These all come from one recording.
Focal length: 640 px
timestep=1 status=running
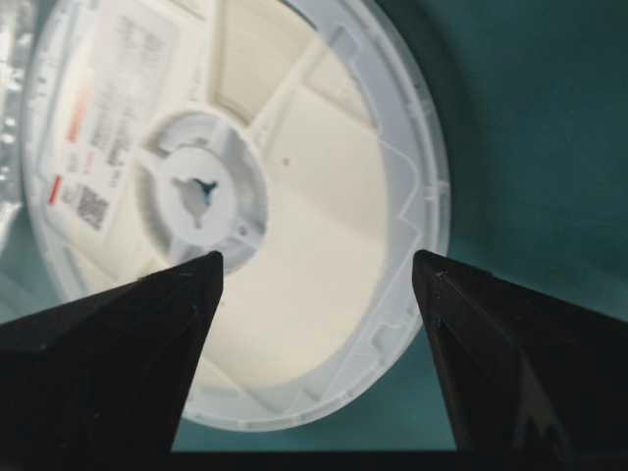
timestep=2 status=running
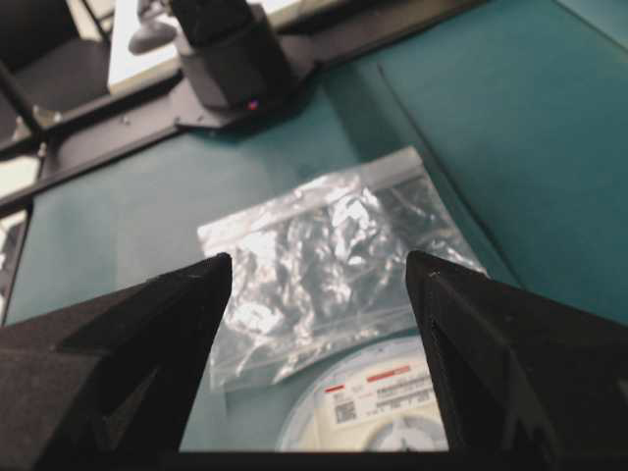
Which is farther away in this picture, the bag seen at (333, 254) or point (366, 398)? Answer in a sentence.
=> The bag seen at (333, 254) is further away.
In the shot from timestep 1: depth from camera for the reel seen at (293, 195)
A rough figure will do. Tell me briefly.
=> Roughly 0.20 m.
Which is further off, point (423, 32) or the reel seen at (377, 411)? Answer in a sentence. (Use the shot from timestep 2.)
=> I'd go with point (423, 32).
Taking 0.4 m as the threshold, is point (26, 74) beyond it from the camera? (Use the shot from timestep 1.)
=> No
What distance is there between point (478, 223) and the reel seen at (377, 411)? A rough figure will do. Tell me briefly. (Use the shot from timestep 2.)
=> Just about 0.18 m.
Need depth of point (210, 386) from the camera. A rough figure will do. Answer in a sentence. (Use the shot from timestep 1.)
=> That's 0.24 m.
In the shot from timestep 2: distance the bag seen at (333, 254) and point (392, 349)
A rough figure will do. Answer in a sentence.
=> I'd say 0.11 m.
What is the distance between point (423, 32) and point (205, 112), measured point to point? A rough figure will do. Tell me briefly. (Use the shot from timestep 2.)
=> approx 0.27 m
